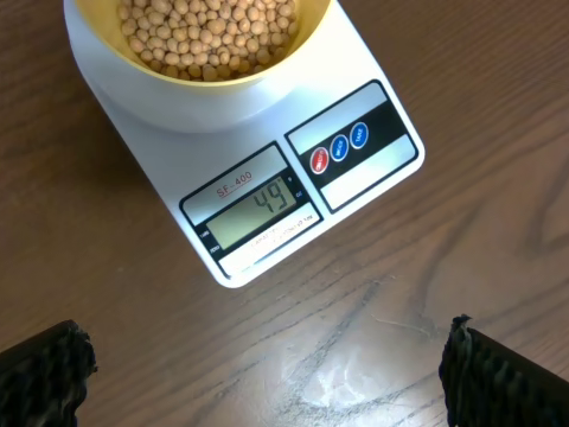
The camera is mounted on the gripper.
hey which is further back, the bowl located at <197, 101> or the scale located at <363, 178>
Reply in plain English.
Measured from the camera, the farther of the bowl located at <197, 101> and the scale located at <363, 178> is the scale.

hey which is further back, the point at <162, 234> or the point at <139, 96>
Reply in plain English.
Measured from the camera, the farther of the point at <162, 234> and the point at <139, 96> is the point at <162, 234>.

